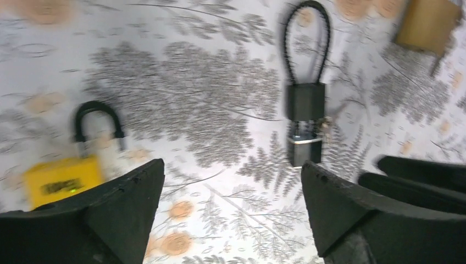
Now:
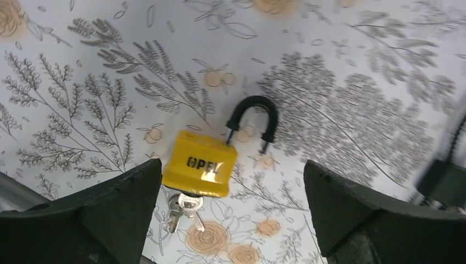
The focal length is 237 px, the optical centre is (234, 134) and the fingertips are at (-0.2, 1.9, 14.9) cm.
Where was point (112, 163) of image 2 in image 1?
out of view
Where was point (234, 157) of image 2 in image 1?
[97, 165]
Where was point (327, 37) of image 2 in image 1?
[121, 22]
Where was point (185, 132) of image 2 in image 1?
[37, 165]
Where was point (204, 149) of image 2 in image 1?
[58, 172]
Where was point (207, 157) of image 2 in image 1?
[62, 178]
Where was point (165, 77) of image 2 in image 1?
out of view
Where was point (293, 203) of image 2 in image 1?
[189, 179]
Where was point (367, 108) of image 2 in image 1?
[199, 68]
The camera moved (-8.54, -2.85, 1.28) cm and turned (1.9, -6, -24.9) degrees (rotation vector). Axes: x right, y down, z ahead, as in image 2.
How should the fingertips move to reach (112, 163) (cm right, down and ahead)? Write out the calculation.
Match in image 1: out of view, so can't triangulate
Depth ~ 18.5 cm
Right of the camera = (x - centre x) * depth / focal length = (112 - 234) * 18.5 / 237 = -9.5 cm
Down from the camera = (y - centre y) * depth / focal length = (163 - 134) * 18.5 / 237 = 2.3 cm
Offset = (right, down, depth) - fingertips = (-9.5, 2.3, 18.5) - (-0.2, 1.9, 14.9) = (-9.3, 0.4, 3.6) cm
Would the fingertips close on that exact spot? no
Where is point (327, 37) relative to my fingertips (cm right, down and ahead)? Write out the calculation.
Match in image 1: (121, 22)
Lens distortion: small
With the camera's turn undone = (121, 22) rotated by (-1.9, 6, 24.9) degrees = (203, 5)
Parallax in x = 203 - 327 = -124 px
Pixels from centre = 203 - 234 = -31 px
Depth = (focal length * move right - pixels from centre * move ahead) / parallax = (237 * (-8.54) - (-31) * 1.28) / (-124) = (-2023.98 - (-39.68)) / (-124) = -1984.3 / (-124) = 16.0 cm
Right of the camera = (x - centre x) * depth / focal length = (327 - 234) * 16.0 / 237 = 6.3 cm
Down from the camera = (y - centre y) * depth / focal length = (37 - 134) * 16.0 / 237 = -6.5 cm
Offset = (right, down, depth) - fingertips = (6.3, -6.5, 16.0) - (-0.2, 1.9, 14.9) = (6.5, -8.4, 1.1) cm
Would the fingertips close on that exact spot? no
